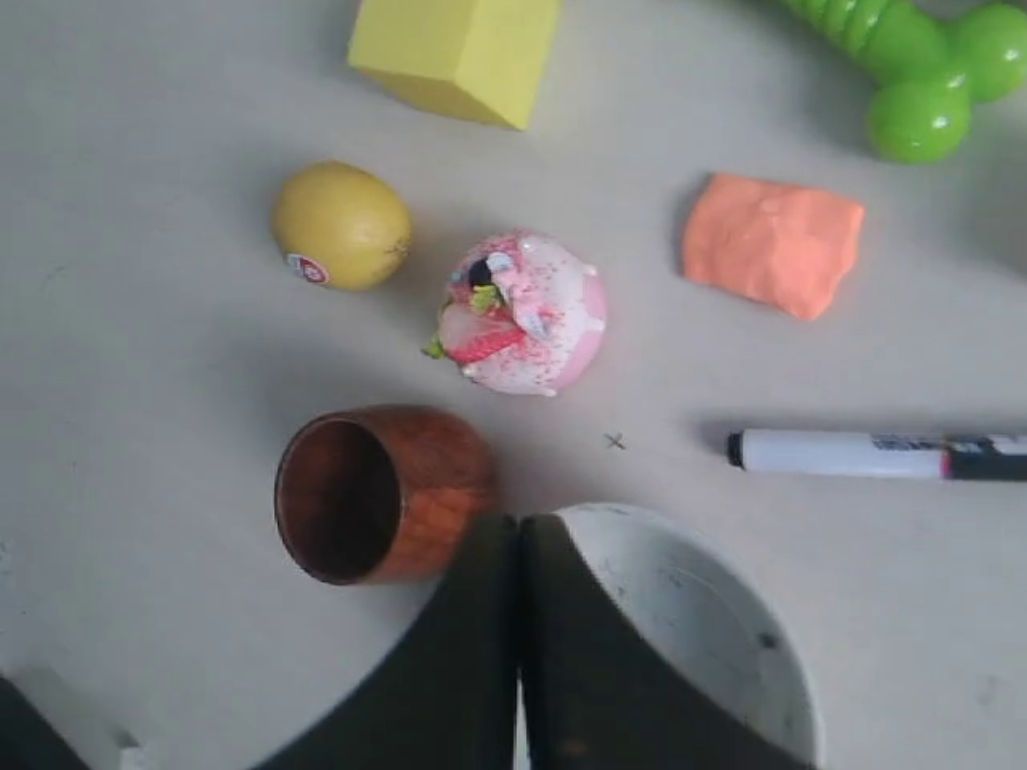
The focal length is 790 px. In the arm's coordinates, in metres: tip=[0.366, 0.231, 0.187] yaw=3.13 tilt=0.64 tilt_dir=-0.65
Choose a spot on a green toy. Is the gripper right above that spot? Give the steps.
Green toy: at (933, 64)
Spot straight below the gripper: (776, 454)
Offset right in the picture ≈ 0.047 m
Offset up in the picture ≈ 0.133 m
Picture right, in the arm's axes = (cos(yaw), sin(yaw)) = (cos(3.13), sin(3.13)) = (-1.000, 0.012)
Picture up, in the arm's axes = (-sin(yaw), cos(yaw)) = (-0.012, -1.000)
Move = offset right × picture right + offset up × picture up = 0.047 × (-1.000, 0.012) + 0.133 × (-0.012, -1.000) = (-0.049, -0.132) m
New position = tip + move = (0.366, 0.231) + (-0.049, -0.132) = (0.317, 0.099) m
Length of the move = √((-0.049)² + (-0.132)²) = 0.141 m
Lined up (within 0.02 m)? 0.141 ≥ 0.02, so no
